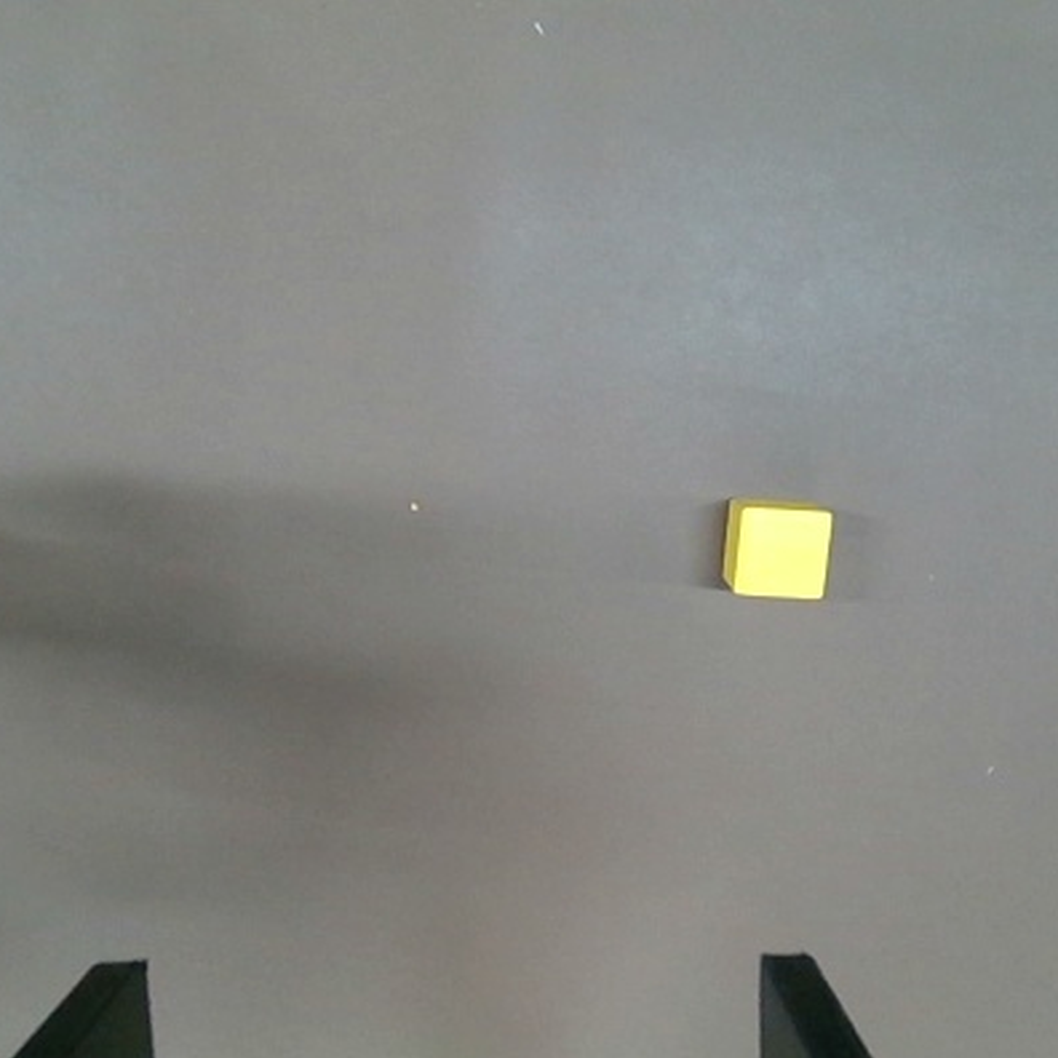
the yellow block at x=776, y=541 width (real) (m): 0.054
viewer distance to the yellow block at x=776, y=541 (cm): 57.1
